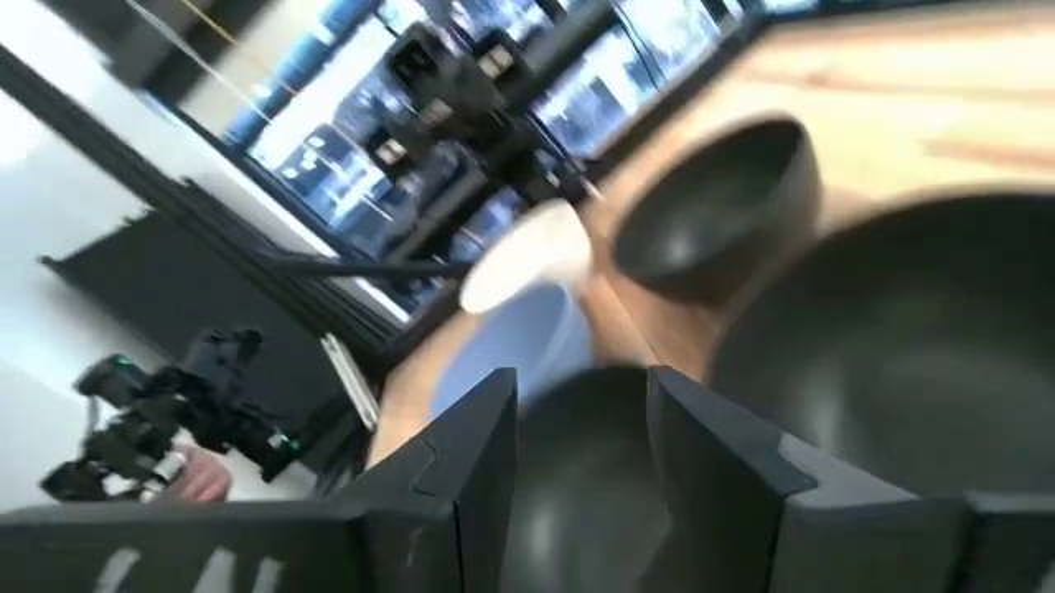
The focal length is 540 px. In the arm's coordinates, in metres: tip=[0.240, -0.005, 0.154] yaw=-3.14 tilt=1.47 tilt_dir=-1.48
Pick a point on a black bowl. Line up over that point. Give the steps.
Black bowl: pixel (727, 213)
Where the gripper would land: below the picture
Error right in the picture ≈ 0.056 m
Error up in the picture ≈ 0.322 m
Picture right, in the arm's axes = (cos(yaw), sin(yaw)) = (cos(-3.14), sin(-3.14)) = (-1.000, -0.002)
Picture up, in the arm's axes = (-sin(yaw), cos(yaw)) = (0.002, -1.000)
Move = error right × picture right + error up × picture up = 0.056 × (-1.000, -0.002) + 0.322 × (0.002, -1.000) = (-0.055, -0.322) m
New position = tip + move = (0.240, -0.005) + (-0.055, -0.322) = (0.185, -0.327) m
Length of the move = √((-0.055)² + (-0.322)²) = 0.327 m
Already lined up (within 0.02 m)? 0.327 ≥ 0.02, so no
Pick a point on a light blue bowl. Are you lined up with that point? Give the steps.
Light blue bowl: pixel (533, 338)
Where the gripper would land: below the picture
Error right in the picture ≈ -0.139 m
Error up in the picture ≈ 0.320 m
Picture right, in the arm's axes = (cos(yaw), sin(yaw)) = (cos(-3.14), sin(-3.14)) = (-1.000, -0.002)
Picture up, in the arm's axes = (-sin(yaw), cos(yaw)) = (0.002, -1.000)
Move = error right × picture right + error up × picture up = -0.139 × (-1.000, -0.002) + 0.320 × (0.002, -1.000) = (0.140, -0.320) m
New position = tip + move = (0.240, -0.005) + (0.140, -0.320) = (0.380, -0.325) m
Length of the move = √(0.140² + (-0.320)²) = 0.349 m
Lined up (within 0.02 m)? 0.349 ≥ 0.02, so no
